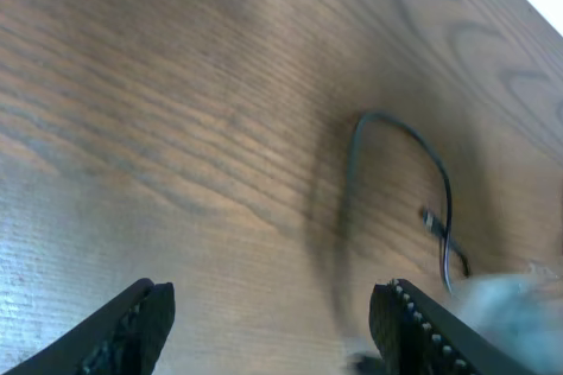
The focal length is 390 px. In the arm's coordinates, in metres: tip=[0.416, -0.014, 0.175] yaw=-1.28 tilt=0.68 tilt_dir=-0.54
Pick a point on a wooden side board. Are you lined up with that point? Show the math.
Wooden side board: at (134, 88)
Spot straight below the gripper: (128, 209)
Error right in the image ≈ 0.003 m
Error up in the image ≈ 0.080 m
Image right, in the arm's axes = (cos(yaw), sin(yaw)) = (cos(-1.28), sin(-1.28)) = (0.287, -0.958)
Image up, in the arm's axes = (-sin(yaw), cos(yaw)) = (0.958, 0.287)
Move = error right × image right + error up × image up = 0.003 × (0.287, -0.958) + 0.080 × (0.958, 0.287) = (0.078, 0.020) m
New position = tip + move = (0.416, -0.014) + (0.078, 0.020) = (0.494, 0.006) m
Distance to move = √(0.078² + 0.020²) = 0.081 m
Lined up (within 0.02 m)? 0.081 ≥ 0.02, so no
